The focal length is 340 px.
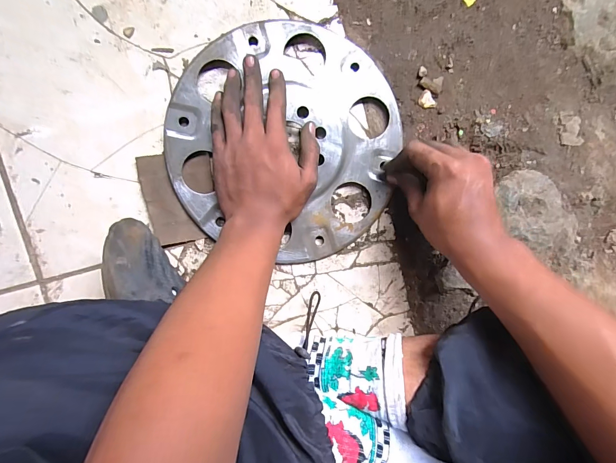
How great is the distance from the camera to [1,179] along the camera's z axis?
0.36 meters

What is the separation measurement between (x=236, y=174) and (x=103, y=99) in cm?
17.0

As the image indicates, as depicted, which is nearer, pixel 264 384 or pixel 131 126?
pixel 264 384

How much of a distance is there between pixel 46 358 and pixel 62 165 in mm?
236

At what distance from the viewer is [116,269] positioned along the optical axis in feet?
0.94

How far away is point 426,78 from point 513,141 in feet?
0.44

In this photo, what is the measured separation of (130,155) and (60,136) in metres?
0.07

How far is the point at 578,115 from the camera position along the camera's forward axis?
1.365ft

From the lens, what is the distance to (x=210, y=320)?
0.694ft

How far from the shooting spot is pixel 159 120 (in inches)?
14.85

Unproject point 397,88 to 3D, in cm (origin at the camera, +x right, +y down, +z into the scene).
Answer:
(10.5, -16.8, 40.2)

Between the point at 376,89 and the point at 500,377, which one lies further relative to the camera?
the point at 376,89

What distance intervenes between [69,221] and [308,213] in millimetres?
264

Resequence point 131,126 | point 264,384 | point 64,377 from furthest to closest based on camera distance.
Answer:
point 131,126 > point 264,384 > point 64,377

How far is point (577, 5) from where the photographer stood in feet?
1.33

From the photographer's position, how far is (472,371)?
293mm

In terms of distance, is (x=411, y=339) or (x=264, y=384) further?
(x=411, y=339)

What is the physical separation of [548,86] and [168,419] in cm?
51.3

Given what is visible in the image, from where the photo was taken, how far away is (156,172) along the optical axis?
15.01 inches

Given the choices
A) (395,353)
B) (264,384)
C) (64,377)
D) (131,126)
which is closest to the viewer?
(64,377)

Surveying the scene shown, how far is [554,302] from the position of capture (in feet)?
0.85

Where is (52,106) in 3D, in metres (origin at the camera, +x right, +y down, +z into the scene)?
(-0.271, -0.132, 0.362)

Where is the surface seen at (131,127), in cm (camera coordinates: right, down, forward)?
(-19.4, -11.4, 37.6)
